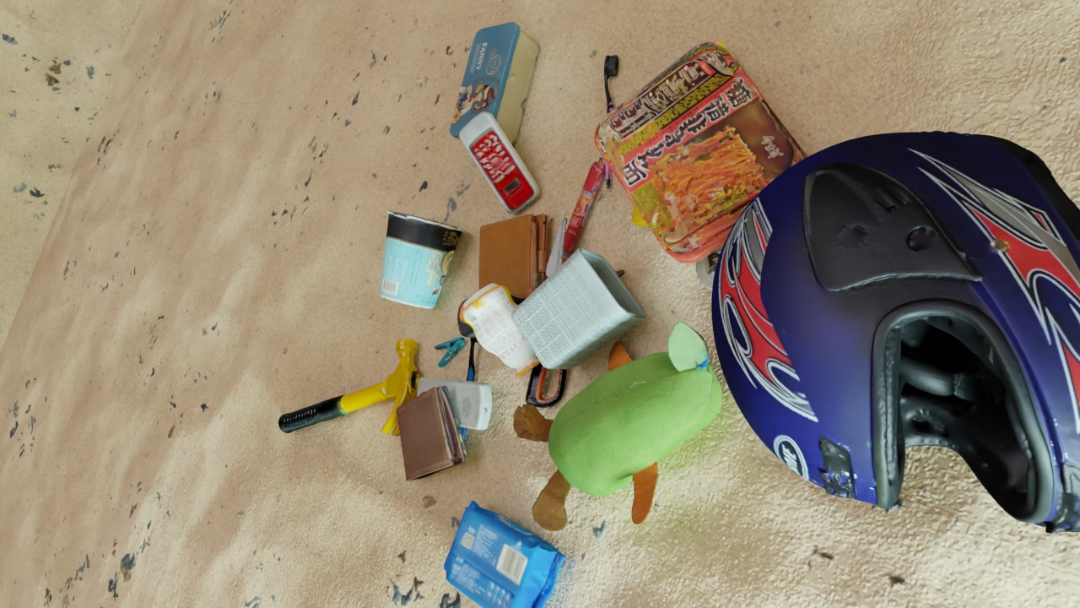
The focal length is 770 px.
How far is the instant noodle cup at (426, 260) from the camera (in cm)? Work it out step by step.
Opposite edges: (426, 219), (405, 305)
Real span ≈ 12.3 cm
Span in the image = sqrt((426 - 405)^2 + (305 - 219)^2) = 89 px
Distance from the camera = focal length * real span / span in the image = 770 * 12.3 / 89 = 106.4 cm
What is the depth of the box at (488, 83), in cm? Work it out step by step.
Opposite edges: (487, 27), (457, 138)
Real span ≈ 16.2 cm
Span in the image = sqrt((487 - 457)^2 + (138 - 27)^2) = 115 px
Distance from the camera = focal length * real span / span in the image = 770 * 16.2 / 115 = 108.5 cm
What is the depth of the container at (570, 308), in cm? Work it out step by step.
Opposite edges: (527, 343), (619, 277)
Real span ≈ 12.5 cm
Span in the image = sqrt((619 - 527)^2 + (343 - 277)^2) = 113 px
Distance from the camera = focal length * real span / span in the image = 770 * 12.5 / 113 = 85.2 cm
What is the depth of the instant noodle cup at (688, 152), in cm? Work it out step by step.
Opposite edges: (634, 215), (772, 109)
Real span ≈ 18.0 cm
Span in the image = sqrt((772 - 634)^2 + (215 - 109)^2) = 174 px
Distance from the camera = focal length * real span / span in the image = 770 * 18.0 / 174 = 79.7 cm
